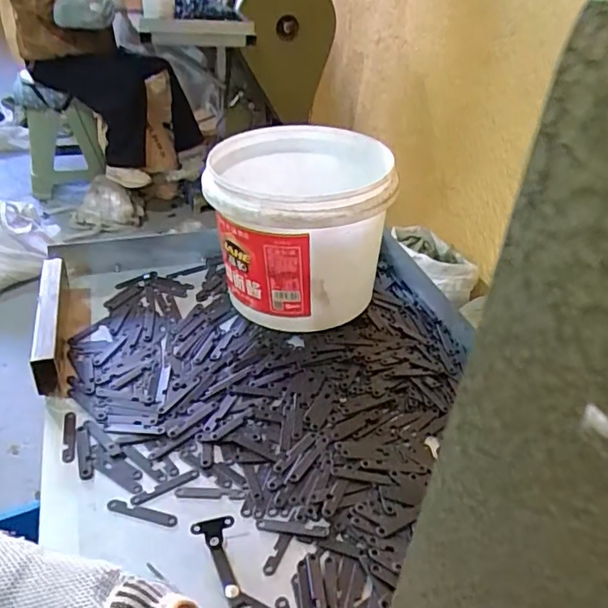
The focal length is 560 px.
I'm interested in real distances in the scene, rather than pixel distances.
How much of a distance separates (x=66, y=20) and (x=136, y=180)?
63.6cm

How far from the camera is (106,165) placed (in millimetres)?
2446

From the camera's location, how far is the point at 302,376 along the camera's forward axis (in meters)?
0.53

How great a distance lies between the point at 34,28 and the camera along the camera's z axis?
86.06 inches

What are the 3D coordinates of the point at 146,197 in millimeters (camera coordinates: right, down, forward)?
(-692, -470, 2470)

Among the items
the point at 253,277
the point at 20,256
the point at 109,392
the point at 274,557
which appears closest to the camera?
the point at 274,557

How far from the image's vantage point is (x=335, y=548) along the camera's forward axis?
0.39 metres

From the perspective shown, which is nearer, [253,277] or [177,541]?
[177,541]

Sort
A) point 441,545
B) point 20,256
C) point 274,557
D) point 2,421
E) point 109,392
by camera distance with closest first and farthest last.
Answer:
1. point 441,545
2. point 274,557
3. point 109,392
4. point 2,421
5. point 20,256

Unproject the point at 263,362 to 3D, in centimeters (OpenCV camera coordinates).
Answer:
(-3.8, 5.6, 53.5)

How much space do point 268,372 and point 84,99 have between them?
2.22m

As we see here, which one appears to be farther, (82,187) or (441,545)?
(82,187)

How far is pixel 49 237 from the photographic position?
2.01 metres

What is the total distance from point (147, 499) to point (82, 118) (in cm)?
242.4

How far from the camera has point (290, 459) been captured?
444mm

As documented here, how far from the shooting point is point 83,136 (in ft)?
8.49

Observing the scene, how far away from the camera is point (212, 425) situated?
0.47 meters

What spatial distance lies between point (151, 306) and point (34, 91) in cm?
221.5

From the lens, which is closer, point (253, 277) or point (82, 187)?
point (253, 277)

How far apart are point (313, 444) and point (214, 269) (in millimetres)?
283

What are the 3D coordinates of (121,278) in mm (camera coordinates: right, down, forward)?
(-214, -30, 658)

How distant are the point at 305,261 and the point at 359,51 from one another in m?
2.03

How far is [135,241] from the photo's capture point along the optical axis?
2.207 feet
